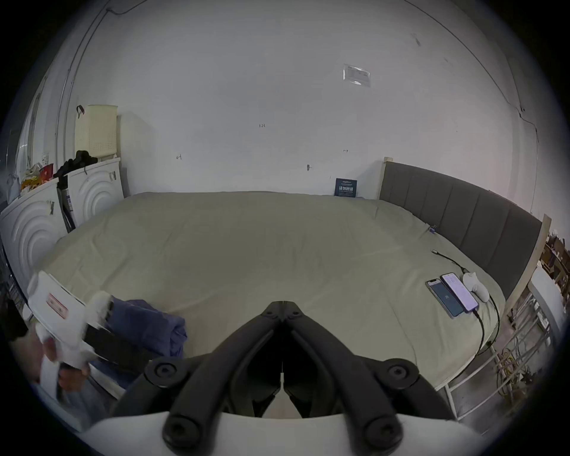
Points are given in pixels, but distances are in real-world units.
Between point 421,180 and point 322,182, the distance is sixty-nine centimetres.
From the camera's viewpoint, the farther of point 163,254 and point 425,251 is point 425,251.
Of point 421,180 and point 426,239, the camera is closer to point 426,239.
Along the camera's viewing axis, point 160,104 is eighty-four centimetres out.
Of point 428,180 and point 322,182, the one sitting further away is point 322,182.
